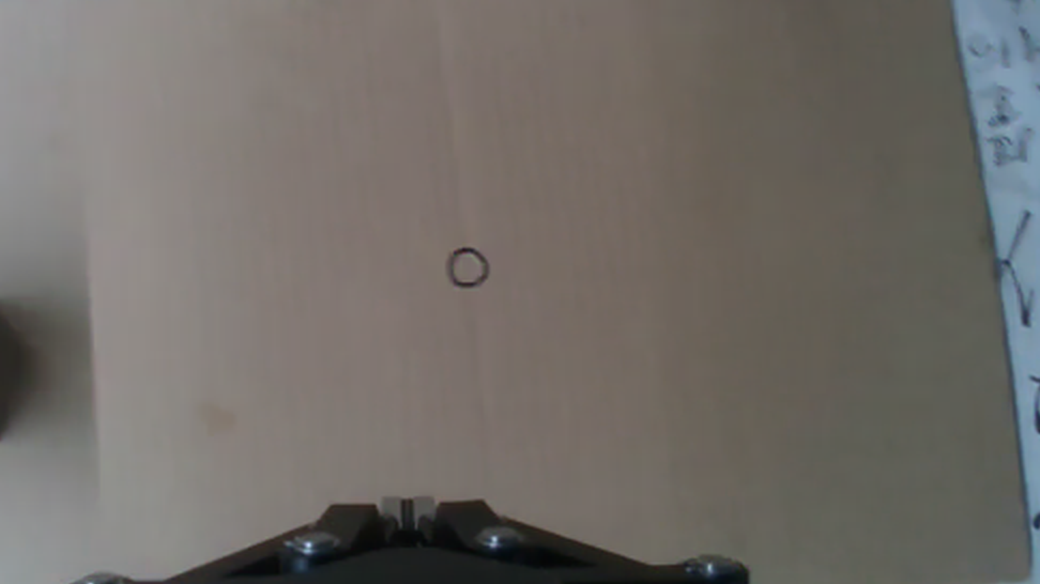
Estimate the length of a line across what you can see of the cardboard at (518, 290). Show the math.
Actual size ~ 38.2 cm
Edge pixels: (95, 326), (989, 251)
Size in the image = sqrt((989 - 95)**2 + (326 - 251)**2) = 897 px
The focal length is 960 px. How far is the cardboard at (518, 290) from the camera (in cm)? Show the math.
Distance = focal length * actual size / size in the image = 960 * 38.2 / 897 = 40.9 cm
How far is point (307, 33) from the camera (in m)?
0.415
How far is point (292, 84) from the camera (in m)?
0.412
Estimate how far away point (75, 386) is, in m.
0.397
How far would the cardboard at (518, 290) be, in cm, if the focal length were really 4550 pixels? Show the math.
Distance = focal length * actual size / size in the image = 4550 * 38.2 / 897 = 193.8 cm
